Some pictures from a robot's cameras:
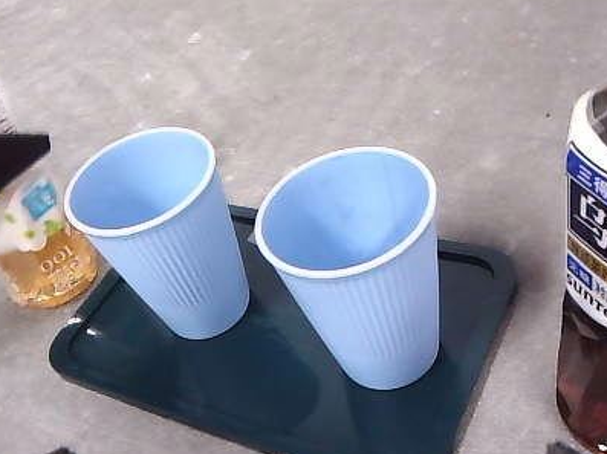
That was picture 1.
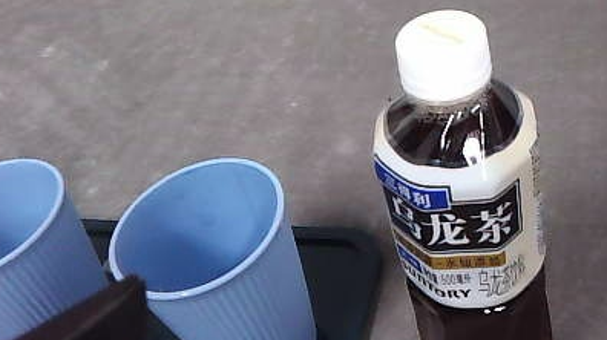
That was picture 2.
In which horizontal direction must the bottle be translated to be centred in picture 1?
Right.
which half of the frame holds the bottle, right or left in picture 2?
Right.
